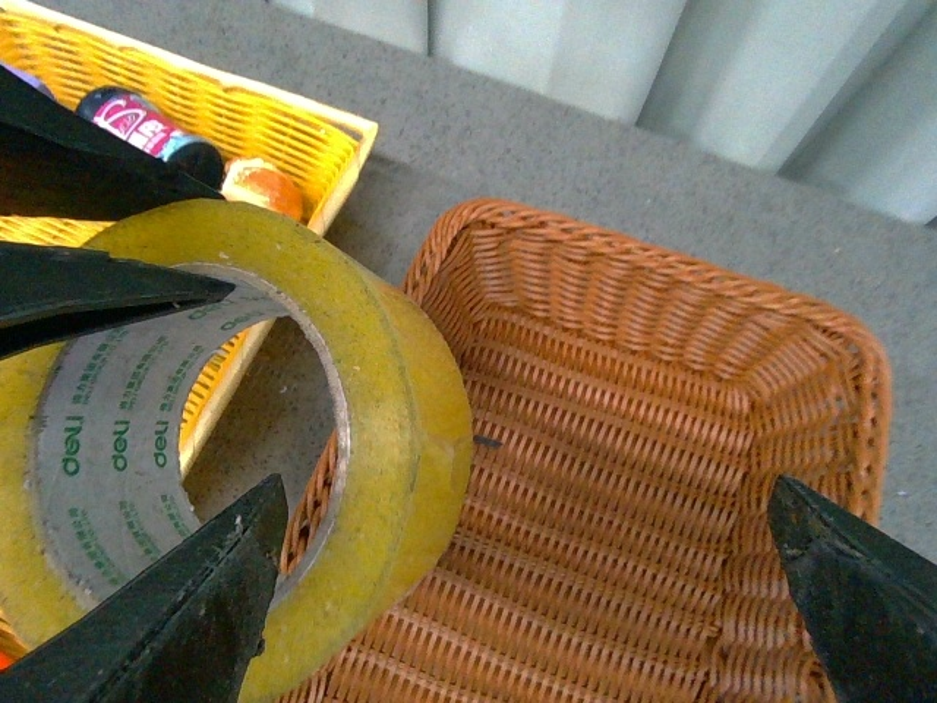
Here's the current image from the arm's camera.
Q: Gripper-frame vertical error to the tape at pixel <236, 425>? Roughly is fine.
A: For the arm to point straight at the tape at pixel <236, 425>, its up/down shift in gripper coordinates is 0.13 m down.
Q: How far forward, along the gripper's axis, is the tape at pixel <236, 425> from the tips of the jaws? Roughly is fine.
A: 0.19 m along the approach axis.
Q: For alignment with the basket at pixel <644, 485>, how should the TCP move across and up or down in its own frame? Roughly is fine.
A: Move the gripper 0.09 m to the right and 0.15 m down.
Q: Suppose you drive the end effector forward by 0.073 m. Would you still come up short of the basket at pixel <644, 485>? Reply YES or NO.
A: YES
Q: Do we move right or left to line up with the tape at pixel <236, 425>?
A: Left, no doubt.
